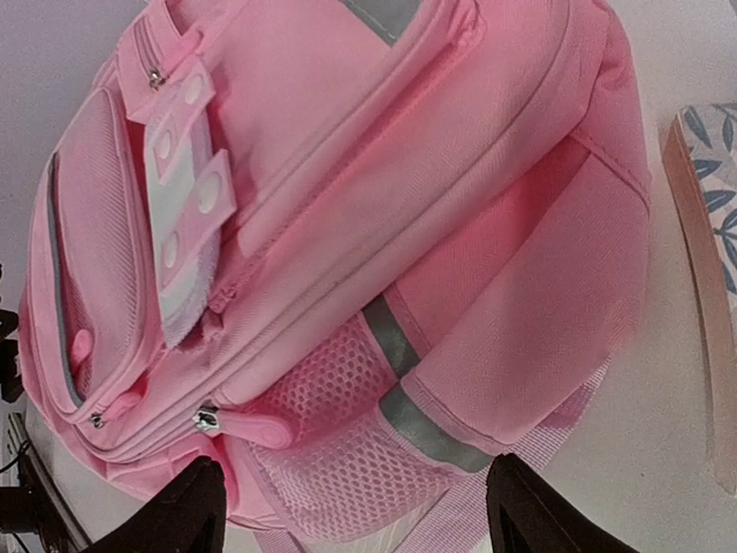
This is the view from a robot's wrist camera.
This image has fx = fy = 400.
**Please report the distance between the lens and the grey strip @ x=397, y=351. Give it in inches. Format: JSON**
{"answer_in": 4.8}

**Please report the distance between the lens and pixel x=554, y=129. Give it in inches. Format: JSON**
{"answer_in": 4.1}

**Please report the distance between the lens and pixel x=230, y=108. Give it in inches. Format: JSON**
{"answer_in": 5.8}

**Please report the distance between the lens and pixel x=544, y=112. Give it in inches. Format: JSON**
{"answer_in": 4.1}

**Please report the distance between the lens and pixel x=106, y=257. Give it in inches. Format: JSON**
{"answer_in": 7.0}

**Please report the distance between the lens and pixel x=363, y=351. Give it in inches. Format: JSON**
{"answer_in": 4.9}

